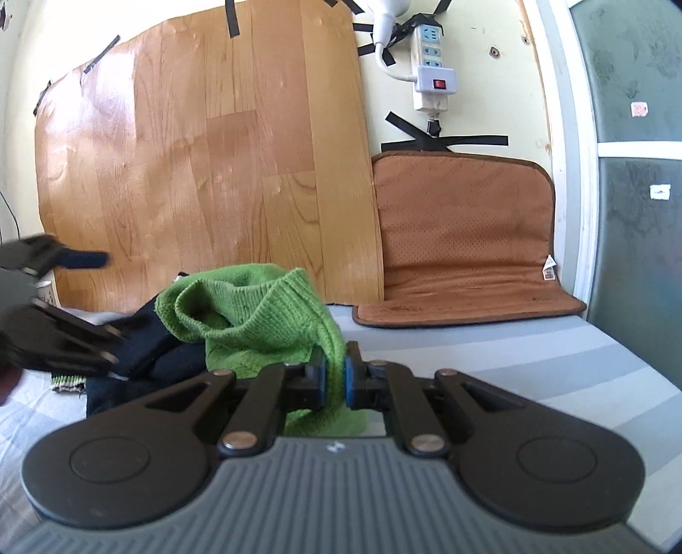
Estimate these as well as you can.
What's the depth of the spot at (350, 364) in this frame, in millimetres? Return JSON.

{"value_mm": 104}

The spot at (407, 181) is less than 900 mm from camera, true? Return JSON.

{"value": true}

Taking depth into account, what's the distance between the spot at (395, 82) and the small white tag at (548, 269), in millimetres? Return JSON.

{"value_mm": 414}

